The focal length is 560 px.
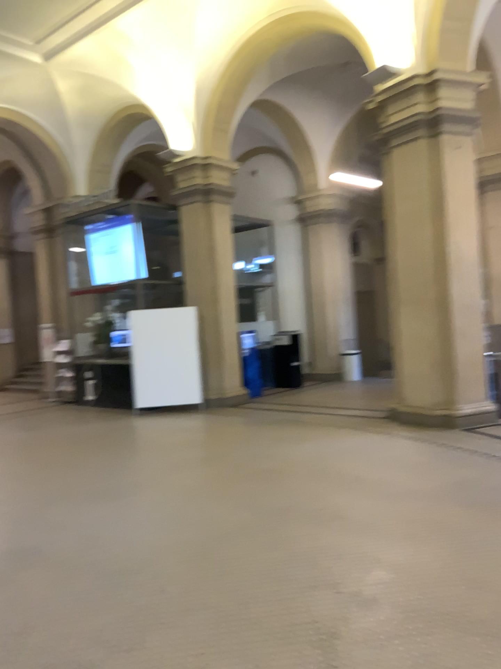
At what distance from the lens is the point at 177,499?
488 cm

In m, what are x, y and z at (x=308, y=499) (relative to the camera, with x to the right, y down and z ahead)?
(0.49, 1.44, 4.68)

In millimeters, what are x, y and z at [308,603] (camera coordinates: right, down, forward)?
(322, 1521, 3080)

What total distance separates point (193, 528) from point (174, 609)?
114cm

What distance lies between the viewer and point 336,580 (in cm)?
333

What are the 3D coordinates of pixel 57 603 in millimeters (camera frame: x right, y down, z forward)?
(-1122, 1613, 3268)

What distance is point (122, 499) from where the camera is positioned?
498cm

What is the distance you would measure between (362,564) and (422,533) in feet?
2.20

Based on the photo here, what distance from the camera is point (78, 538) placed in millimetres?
4227

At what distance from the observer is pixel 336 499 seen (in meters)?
4.66

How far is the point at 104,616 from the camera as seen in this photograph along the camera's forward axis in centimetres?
309

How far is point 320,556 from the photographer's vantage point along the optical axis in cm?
365

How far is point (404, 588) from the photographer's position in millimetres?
3203

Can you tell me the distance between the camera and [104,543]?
4.10 metres
